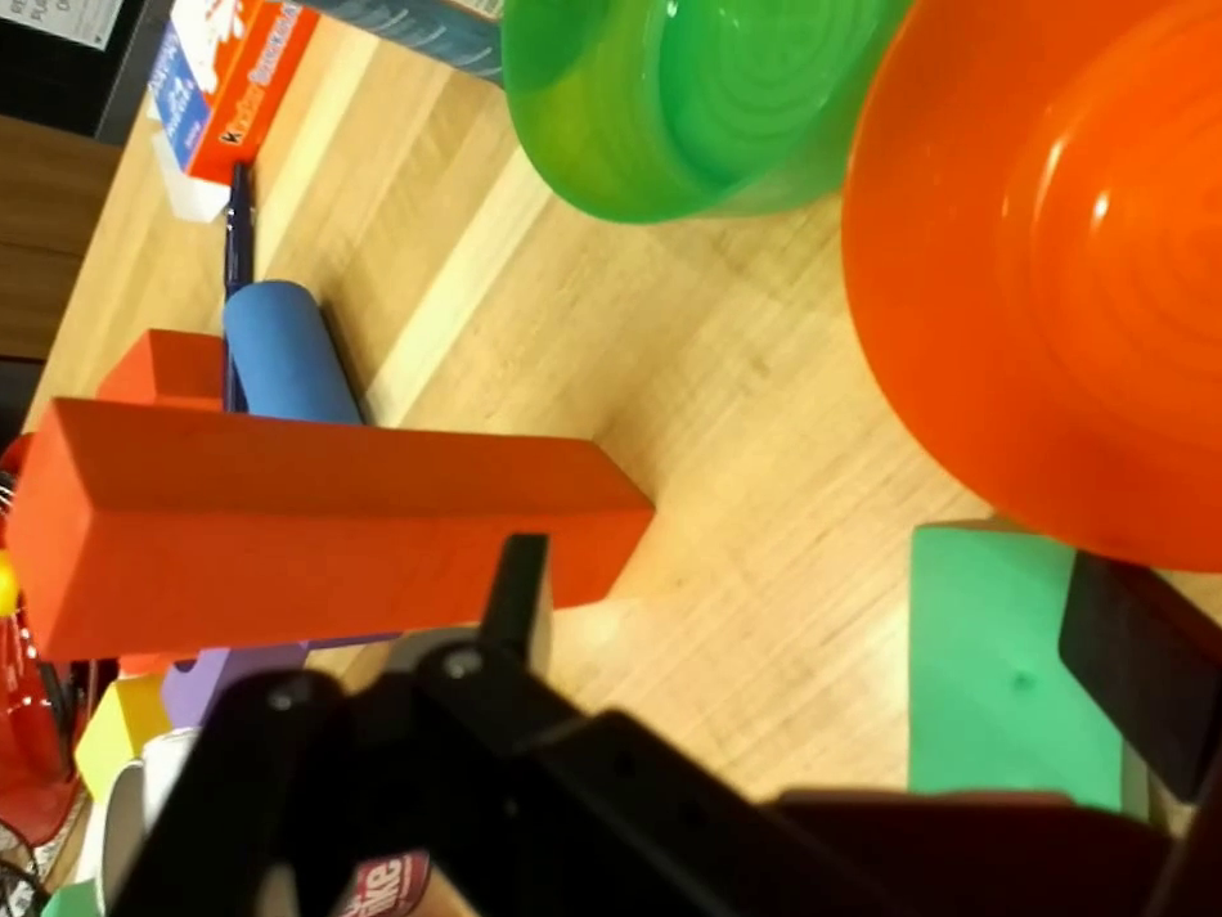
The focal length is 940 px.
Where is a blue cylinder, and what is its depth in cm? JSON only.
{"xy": [295, 387], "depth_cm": 35.4}
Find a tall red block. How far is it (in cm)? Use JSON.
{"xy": [215, 529], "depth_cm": 17.4}
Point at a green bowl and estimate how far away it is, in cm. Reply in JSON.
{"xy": [683, 98], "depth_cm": 26.8}
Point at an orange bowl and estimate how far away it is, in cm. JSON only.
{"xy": [1153, 207], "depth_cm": 18.1}
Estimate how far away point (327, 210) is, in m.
0.404
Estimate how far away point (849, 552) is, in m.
0.229
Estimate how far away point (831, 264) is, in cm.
23.5
